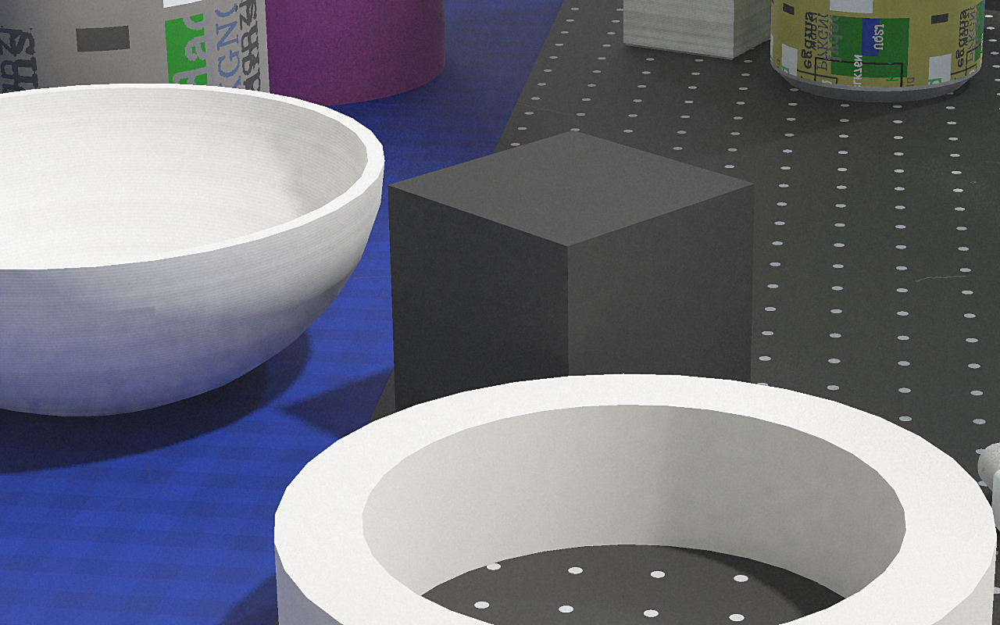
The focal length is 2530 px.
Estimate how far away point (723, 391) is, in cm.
39.5
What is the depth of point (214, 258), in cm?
41.8
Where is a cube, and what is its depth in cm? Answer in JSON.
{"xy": [568, 269], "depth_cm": 40.1}
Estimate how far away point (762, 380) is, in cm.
46.1
